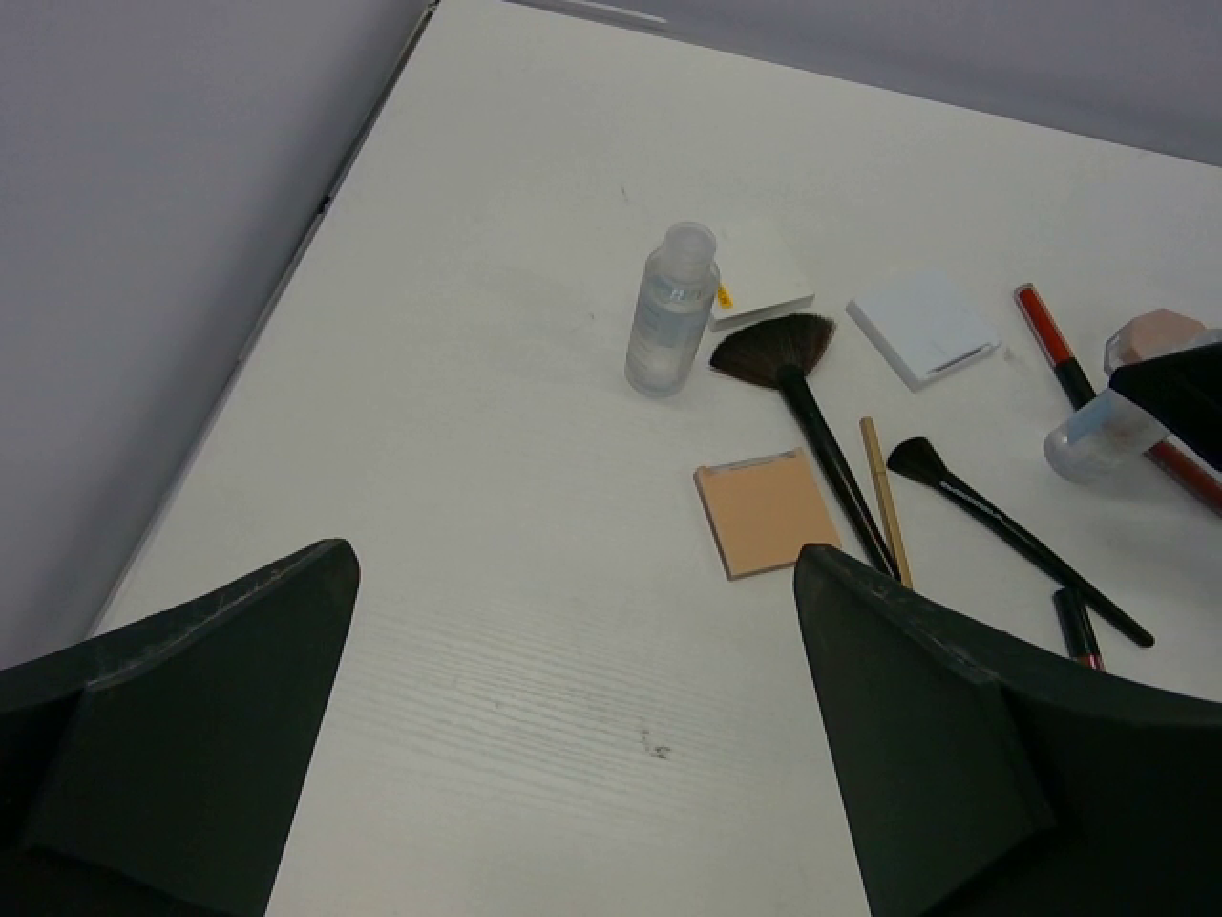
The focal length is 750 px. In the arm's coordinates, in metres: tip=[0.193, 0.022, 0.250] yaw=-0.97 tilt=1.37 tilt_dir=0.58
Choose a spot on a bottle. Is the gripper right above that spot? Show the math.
Bottle: at (680, 281)
Spot straight below the gripper: (547, 736)
Error right in the picture ≈ 0.056 m
Error up in the picture ≈ 0.203 m
Picture right, in the arm's axes = (cos(yaw), sin(yaw)) = (cos(-0.97), sin(-0.97)) = (0.565, -0.825)
Picture up, in the arm's axes = (-sin(yaw), cos(yaw)) = (0.825, 0.565)
Move = error right * picture right + error up * picture up = 0.056 * (0.565, -0.825) + 0.203 * (0.825, 0.565) = (0.199, 0.068) m
Target = tip + move = (0.193, 0.022) + (0.199, 0.068) = (0.392, 0.090) m
Length of the move = sqrt(0.199^2 + 0.068^2) = 0.210 m
Lined up (within 0.02 m)? 0.210 >= 0.02, so no
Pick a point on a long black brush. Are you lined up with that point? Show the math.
Long black brush: at (770, 354)
Spot straight below the gripper: (547, 736)
Error right in the picture ≈ 0.132 m
Error up in the picture ≈ 0.230 m
Picture right, in the arm's axes = (cos(yaw), sin(yaw)) = (cos(-0.97), sin(-0.97)) = (0.565, -0.825)
Picture up, in the arm's axes = (-sin(yaw), cos(yaw)) = (0.825, 0.565)
Move = error right * picture right + error up * picture up = 0.132 * (0.565, -0.825) + 0.230 * (0.825, 0.565) = (0.264, 0.021) m
Target = tip + move = (0.193, 0.022) + (0.264, 0.021) = (0.457, 0.043) m
Length of the move = sqrt(0.264^2 + 0.021^2) = 0.265 m
Lined up (within 0.02 m)? 0.265 >= 0.02, so no
